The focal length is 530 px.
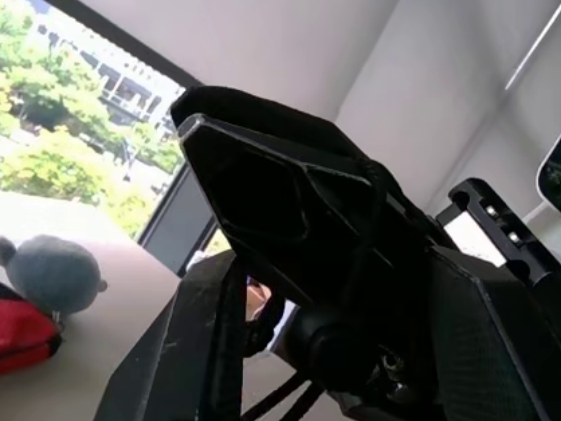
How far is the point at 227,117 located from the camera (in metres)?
0.091

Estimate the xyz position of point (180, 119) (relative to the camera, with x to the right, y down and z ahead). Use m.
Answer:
(-0.017, -0.016, 0.091)

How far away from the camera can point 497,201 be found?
13.8 centimetres

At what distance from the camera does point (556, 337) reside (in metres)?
0.069

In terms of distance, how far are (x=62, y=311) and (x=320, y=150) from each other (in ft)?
1.350

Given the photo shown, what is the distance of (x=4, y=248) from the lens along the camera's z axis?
1.438 ft

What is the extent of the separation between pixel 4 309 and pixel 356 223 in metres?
0.368

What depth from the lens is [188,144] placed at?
3.40 inches

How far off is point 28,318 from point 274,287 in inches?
13.91

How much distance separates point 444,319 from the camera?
94 millimetres

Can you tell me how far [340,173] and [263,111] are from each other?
0.057 ft

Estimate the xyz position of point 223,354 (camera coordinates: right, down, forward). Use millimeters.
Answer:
(-8, 20, 73)

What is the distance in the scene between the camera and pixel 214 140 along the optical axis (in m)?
0.087

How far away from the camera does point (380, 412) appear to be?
0.129m

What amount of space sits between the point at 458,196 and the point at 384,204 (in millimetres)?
58

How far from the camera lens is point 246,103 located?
0.093 metres

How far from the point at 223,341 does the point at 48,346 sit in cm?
36.8

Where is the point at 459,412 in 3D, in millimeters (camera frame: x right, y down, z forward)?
(28, 32, 83)
